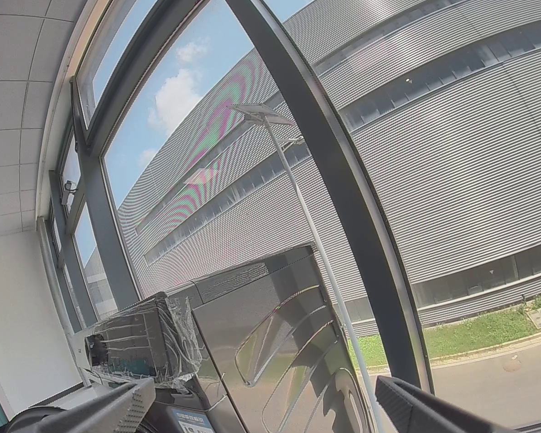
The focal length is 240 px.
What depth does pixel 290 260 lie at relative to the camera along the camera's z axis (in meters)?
0.38

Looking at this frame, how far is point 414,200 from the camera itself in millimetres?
517

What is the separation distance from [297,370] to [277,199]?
0.47m

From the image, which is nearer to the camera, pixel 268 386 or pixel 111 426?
pixel 111 426

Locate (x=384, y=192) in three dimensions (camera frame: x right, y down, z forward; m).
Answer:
(0.275, -0.064, 0.551)

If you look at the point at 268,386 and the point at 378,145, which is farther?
the point at 378,145

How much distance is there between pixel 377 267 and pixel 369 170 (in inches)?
9.90

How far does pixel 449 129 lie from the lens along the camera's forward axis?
0.47 metres

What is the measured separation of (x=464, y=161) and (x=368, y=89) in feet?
0.93

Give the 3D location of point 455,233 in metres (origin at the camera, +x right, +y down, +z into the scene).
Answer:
(0.426, 0.024, 0.468)

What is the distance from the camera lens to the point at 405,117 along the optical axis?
20.39 inches

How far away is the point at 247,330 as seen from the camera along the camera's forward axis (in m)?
0.25

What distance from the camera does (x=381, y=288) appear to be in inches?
17.06

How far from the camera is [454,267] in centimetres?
46.9

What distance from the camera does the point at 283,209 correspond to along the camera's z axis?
26.09 inches

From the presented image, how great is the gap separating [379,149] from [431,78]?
0.22 metres

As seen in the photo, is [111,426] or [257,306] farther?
[257,306]

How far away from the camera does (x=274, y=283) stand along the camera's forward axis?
12.81 inches

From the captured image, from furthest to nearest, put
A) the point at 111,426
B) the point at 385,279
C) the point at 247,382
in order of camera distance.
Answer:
the point at 385,279, the point at 247,382, the point at 111,426

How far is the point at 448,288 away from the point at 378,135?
40.8cm

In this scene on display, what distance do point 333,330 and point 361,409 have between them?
0.706ft

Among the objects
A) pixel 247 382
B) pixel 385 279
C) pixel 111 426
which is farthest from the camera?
pixel 385 279

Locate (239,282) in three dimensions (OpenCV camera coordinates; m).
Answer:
(-0.037, 0.078, 0.275)
